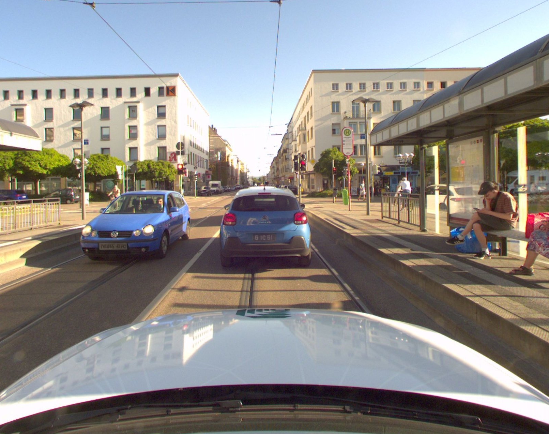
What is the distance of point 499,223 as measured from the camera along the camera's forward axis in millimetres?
5406

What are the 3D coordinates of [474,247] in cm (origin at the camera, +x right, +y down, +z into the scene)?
(341, 48, 595)

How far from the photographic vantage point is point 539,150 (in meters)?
37.4

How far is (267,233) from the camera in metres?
5.97

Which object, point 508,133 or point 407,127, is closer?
point 407,127

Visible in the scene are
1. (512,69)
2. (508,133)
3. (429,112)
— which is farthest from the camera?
(508,133)

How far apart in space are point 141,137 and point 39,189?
17192mm

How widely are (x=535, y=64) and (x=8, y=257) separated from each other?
8.78 metres

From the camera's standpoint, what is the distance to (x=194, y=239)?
951 centimetres

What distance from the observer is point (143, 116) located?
46.5 meters

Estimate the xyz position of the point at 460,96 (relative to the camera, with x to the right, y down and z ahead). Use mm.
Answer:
(2623, -1695, 4668)

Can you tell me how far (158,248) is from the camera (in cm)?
711

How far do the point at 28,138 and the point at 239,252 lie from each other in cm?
630

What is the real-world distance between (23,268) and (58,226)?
5367 millimetres

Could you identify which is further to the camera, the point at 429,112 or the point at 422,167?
the point at 422,167

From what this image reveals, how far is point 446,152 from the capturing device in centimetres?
738

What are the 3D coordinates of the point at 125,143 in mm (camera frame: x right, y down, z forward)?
(-21984, -10622, 46622)

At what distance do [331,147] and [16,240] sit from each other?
44.2 meters

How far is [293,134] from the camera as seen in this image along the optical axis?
78.6 metres

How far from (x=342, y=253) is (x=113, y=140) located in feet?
158

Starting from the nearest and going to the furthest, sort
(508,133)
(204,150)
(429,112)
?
(429,112)
(508,133)
(204,150)

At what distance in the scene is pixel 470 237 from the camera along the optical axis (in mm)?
5979

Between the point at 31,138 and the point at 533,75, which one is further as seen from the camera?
the point at 31,138
